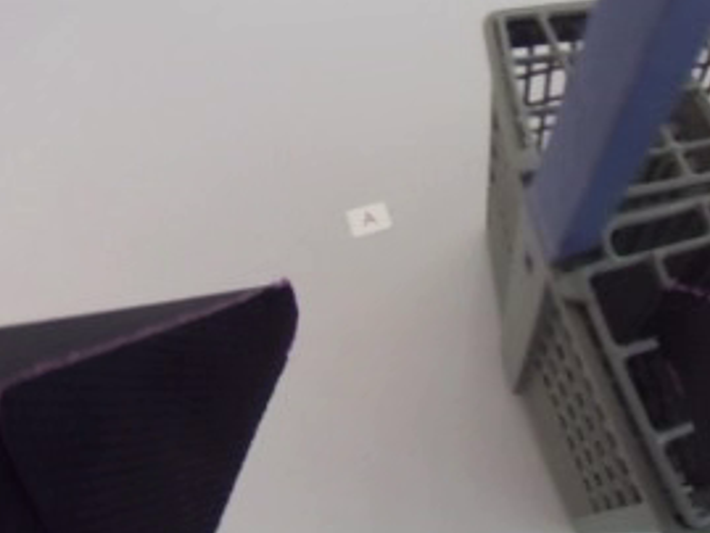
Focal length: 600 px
depth from camera for point 647,436
Use mm. Format: JSON -> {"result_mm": 105}
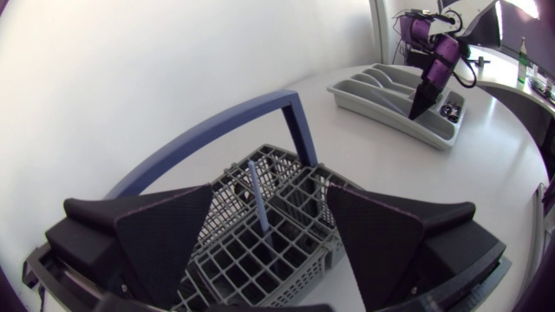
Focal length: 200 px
depth from camera for the thin blue utensil at 258,198
Use mm. Format: JSON -> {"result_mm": 136}
